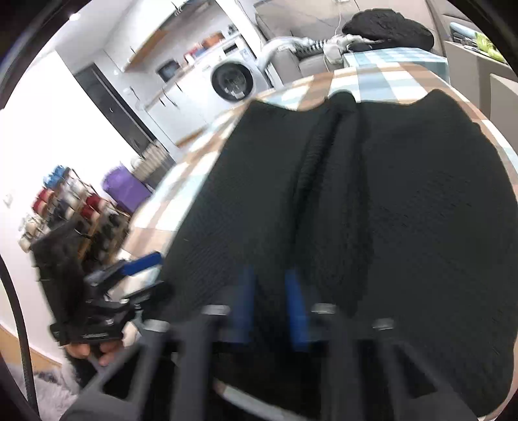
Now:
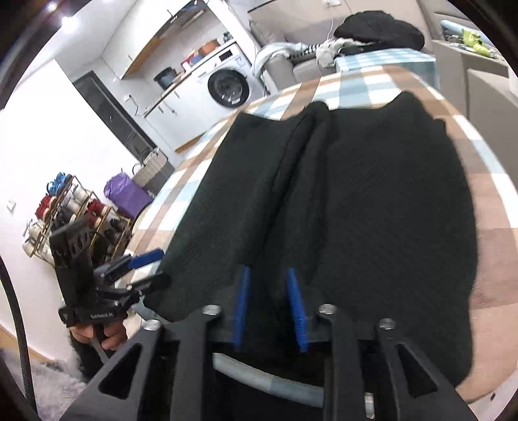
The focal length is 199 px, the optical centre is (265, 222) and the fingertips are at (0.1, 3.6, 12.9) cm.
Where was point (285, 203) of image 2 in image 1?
[311, 202]
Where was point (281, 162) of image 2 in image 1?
[304, 155]
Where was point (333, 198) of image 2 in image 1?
[373, 200]
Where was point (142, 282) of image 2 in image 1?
[139, 294]
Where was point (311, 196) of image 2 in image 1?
[346, 195]
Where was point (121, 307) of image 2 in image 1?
[117, 325]
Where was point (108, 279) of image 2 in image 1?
[101, 289]
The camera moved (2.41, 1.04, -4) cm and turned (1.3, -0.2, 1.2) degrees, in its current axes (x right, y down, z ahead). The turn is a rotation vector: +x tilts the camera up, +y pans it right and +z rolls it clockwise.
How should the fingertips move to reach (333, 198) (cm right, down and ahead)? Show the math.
In image 1: (373, 200)
Lens distortion: too large to triangulate
Estimated depth ~ 16.1 cm
Right of the camera ~ 5.8 cm
Down from the camera ~ -2.0 cm
Offset = (right, down, depth) - fingertips = (5.8, -2.0, 16.1) - (0.1, 3.6, 12.9) = (5.7, -5.6, 3.2) cm
Is that point where the fingertips would close? no
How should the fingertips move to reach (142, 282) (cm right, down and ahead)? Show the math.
In image 1: (139, 294)
Lens distortion: too large to triangulate
Estimated depth ~ 19.6 cm
Right of the camera ~ -14.7 cm
Down from the camera ~ 7.2 cm
Offset = (right, down, depth) - fingertips = (-14.7, 7.2, 19.6) - (0.1, 3.6, 12.9) = (-14.8, 3.6, 6.7) cm
Is that point where the fingertips would close? no
